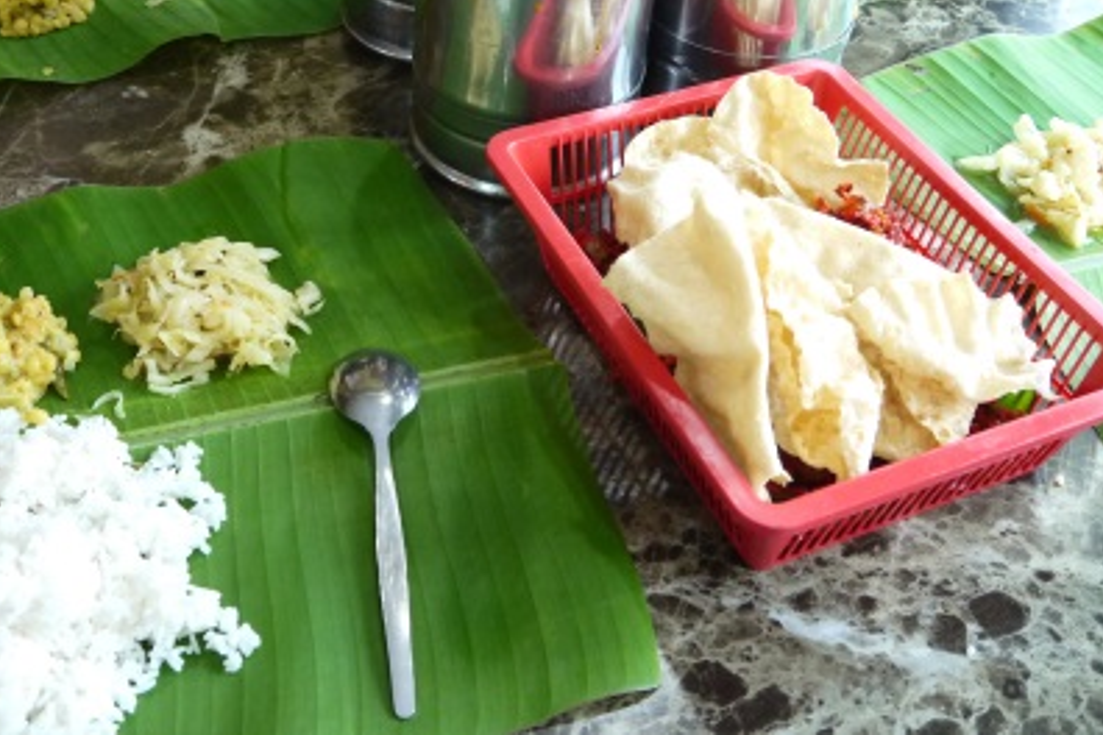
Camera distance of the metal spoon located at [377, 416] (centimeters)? 72.6 cm.
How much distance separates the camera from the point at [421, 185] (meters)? 0.844 m.
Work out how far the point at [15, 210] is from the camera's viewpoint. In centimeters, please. 82.3 cm.
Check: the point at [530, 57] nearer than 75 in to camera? Yes.
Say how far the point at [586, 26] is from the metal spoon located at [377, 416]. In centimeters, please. 19.4 cm.
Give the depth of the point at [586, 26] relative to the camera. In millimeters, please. 788 mm.
